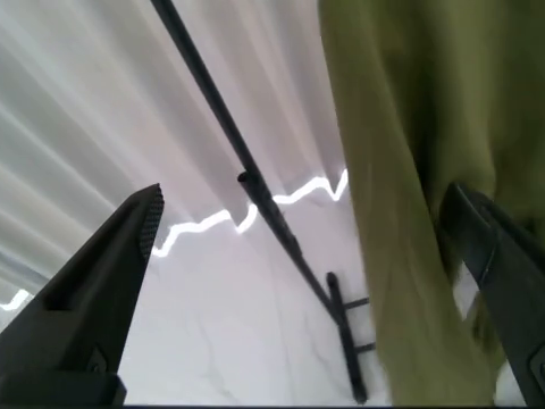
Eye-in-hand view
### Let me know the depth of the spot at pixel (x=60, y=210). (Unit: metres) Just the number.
1.43

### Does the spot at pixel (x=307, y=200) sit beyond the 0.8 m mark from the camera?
Yep.

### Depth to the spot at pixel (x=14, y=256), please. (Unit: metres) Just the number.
1.54

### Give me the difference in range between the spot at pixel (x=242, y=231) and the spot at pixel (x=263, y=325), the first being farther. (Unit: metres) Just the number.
0.29

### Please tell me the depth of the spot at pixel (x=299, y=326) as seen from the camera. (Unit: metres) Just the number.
1.21

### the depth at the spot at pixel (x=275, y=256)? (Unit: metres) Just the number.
1.41

